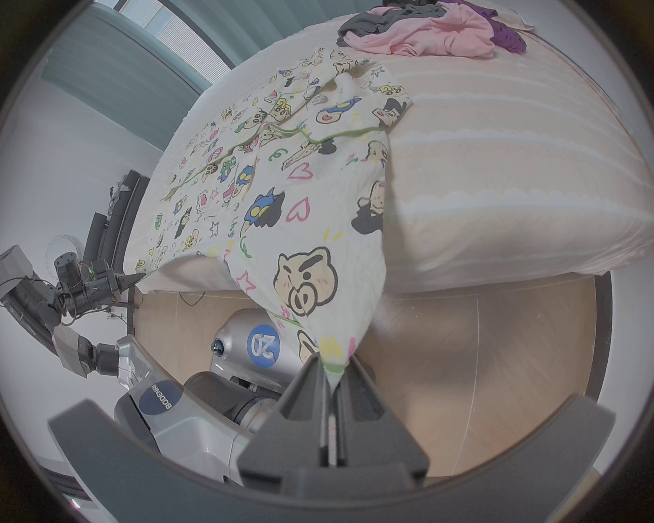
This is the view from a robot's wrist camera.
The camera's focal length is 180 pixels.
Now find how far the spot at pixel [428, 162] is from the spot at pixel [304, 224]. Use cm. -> 12.9 centimeters
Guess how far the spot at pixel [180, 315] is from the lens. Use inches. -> 36.6 inches
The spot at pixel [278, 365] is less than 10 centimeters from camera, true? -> no
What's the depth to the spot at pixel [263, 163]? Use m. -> 0.198 meters
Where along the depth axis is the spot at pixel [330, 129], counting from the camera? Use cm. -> 15.6 centimeters
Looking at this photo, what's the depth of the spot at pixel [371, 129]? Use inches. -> 5.7 inches
